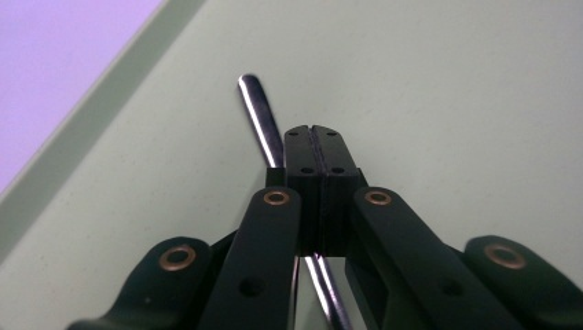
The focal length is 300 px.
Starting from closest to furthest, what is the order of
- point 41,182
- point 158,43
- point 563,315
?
point 563,315 → point 41,182 → point 158,43

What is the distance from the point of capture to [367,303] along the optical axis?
2.85 inches

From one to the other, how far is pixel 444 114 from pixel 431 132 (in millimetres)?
11

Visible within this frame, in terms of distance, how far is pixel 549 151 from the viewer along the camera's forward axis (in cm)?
11.4

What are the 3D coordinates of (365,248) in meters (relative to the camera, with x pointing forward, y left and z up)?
(0.074, -0.018, -0.021)

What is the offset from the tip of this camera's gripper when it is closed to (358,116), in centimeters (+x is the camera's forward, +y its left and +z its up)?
(1.6, -2.3, 1.6)

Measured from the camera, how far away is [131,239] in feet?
0.36

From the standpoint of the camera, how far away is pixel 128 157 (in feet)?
0.40

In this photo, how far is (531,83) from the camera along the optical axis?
0.13 meters

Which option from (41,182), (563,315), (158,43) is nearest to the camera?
(563,315)

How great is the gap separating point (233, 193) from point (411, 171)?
0.225ft

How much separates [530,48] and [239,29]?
133 millimetres

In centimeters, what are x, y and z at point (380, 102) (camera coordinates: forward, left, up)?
(12.5, -3.7, 2.6)

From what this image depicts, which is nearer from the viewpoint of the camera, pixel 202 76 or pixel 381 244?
pixel 381 244

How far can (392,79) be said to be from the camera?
12.9 centimetres

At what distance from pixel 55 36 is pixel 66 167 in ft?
0.27

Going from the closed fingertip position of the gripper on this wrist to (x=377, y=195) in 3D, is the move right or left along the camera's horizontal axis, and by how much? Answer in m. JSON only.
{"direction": "right", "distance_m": 0.018}

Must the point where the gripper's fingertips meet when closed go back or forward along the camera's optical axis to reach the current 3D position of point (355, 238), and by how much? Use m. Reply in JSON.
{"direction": "back", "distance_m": 0.028}

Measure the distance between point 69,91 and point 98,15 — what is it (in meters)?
0.05

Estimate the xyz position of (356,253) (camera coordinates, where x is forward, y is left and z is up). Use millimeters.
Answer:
(79, -17, -23)

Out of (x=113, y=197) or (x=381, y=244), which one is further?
(x=113, y=197)

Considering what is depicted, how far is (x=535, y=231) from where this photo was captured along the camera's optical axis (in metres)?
0.10

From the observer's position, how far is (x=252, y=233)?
0.06 meters

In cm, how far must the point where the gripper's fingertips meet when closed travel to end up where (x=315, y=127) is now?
1.5

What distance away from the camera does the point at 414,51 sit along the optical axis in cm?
13.5

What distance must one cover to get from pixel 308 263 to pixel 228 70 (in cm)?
9.2

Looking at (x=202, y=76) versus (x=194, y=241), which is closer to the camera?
(x=194, y=241)
